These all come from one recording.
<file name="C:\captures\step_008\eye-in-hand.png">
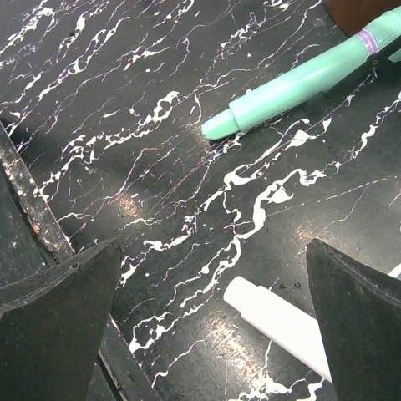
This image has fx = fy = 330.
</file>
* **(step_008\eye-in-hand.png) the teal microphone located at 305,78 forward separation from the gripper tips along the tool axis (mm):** 203
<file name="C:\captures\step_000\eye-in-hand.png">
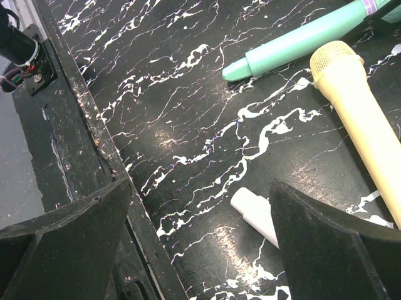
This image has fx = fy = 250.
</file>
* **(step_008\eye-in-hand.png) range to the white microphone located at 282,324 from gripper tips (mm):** 134
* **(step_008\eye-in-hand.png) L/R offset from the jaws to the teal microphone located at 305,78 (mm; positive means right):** 86
